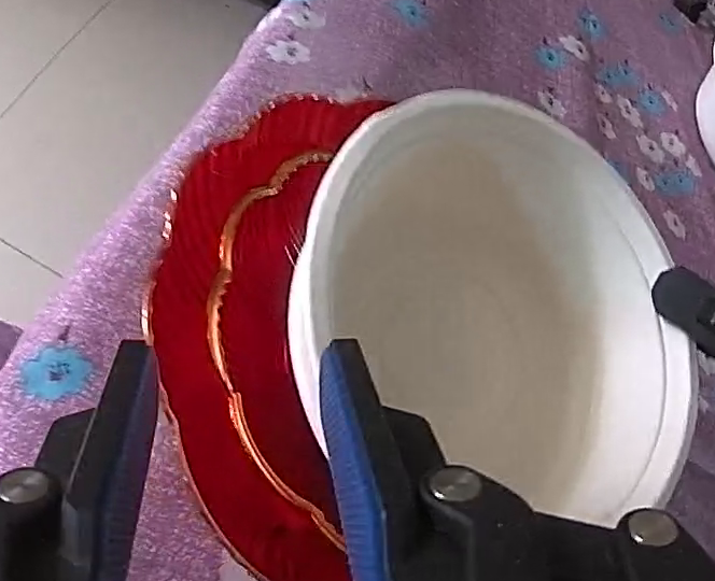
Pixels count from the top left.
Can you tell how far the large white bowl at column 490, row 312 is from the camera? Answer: Roughly 21.9 centimetres from the viewpoint.
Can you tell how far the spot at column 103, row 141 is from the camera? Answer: Roughly 108.3 centimetres from the viewpoint.
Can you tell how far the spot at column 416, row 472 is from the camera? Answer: Roughly 9.1 centimetres from the viewpoint.
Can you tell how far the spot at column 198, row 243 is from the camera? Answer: Roughly 19.0 centimetres from the viewpoint.
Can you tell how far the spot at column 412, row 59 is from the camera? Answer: Roughly 33.9 centimetres from the viewpoint.
